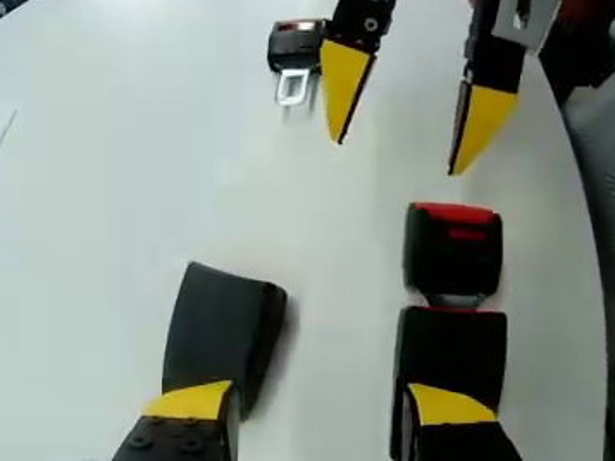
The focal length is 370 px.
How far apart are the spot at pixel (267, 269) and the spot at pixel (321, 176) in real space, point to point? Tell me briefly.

Straight line: 6.6 cm.

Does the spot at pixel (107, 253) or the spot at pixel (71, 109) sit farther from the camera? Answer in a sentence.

It would be the spot at pixel (71, 109).

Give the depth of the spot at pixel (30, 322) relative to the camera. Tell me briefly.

21.4 cm from the camera.

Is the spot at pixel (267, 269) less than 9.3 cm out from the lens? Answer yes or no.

no

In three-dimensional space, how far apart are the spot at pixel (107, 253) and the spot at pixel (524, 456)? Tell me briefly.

About 28.3 cm.

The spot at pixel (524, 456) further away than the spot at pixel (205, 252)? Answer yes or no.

no

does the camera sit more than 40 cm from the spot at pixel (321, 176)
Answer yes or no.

no

